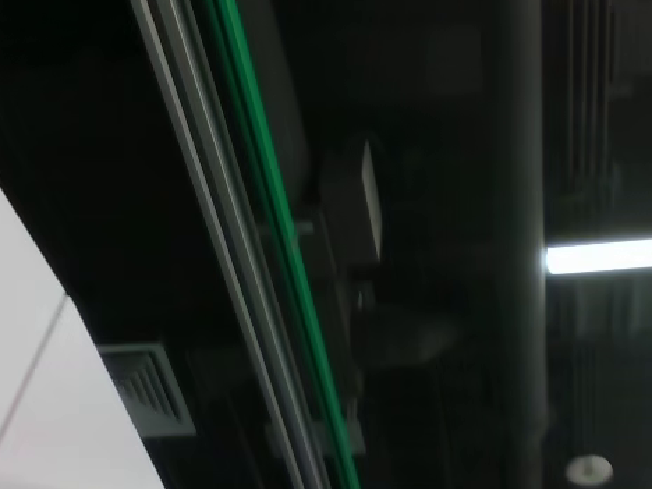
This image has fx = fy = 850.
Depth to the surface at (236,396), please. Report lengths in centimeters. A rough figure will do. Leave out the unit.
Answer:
313
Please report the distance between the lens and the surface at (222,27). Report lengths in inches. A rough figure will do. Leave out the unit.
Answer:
82
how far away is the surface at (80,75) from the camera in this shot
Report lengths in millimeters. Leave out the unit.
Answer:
2951
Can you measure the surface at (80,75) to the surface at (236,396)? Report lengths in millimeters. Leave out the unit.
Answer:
1260
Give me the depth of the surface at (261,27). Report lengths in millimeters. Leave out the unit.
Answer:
2371
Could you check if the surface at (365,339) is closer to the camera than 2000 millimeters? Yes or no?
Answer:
no
